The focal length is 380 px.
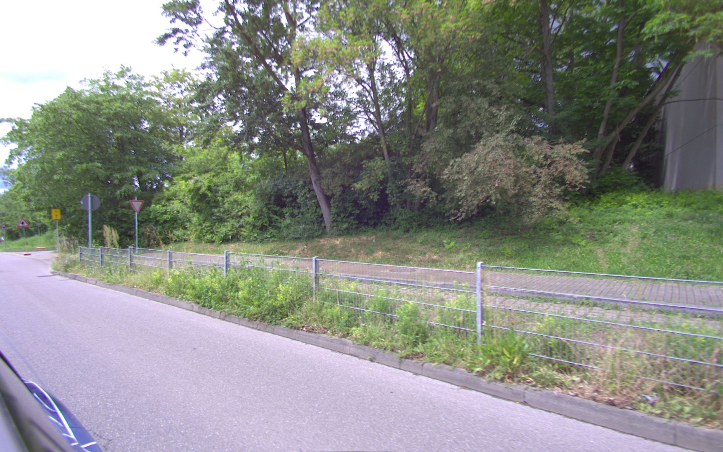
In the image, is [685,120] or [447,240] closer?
[447,240]

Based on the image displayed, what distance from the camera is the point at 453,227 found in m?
14.5

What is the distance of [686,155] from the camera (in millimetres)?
18532

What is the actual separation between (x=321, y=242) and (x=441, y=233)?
5.17 metres

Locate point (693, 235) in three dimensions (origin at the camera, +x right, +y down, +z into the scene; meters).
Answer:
(8.35, 0.26, 9.29)

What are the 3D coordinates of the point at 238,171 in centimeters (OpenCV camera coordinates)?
(-639, -282, 2051)

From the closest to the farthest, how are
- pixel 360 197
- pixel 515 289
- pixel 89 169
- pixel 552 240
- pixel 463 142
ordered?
pixel 515 289 < pixel 552 240 < pixel 463 142 < pixel 360 197 < pixel 89 169

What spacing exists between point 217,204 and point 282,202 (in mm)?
3835

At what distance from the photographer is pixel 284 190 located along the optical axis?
711 inches

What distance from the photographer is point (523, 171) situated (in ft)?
34.4

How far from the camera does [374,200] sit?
1575 cm

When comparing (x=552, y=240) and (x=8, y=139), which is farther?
(x=8, y=139)

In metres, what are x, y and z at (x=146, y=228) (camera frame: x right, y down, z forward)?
(-13.45, 0.21, 24.11)

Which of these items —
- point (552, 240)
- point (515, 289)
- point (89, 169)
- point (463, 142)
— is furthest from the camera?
point (89, 169)

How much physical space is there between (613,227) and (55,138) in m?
31.4

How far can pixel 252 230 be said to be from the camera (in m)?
19.5

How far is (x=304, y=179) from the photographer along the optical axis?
17817 millimetres

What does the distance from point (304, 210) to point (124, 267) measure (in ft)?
27.7

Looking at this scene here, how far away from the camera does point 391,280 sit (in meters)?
9.16

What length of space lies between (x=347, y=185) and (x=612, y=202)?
9.85 metres

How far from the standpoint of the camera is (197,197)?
20978mm

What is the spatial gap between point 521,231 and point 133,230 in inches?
919
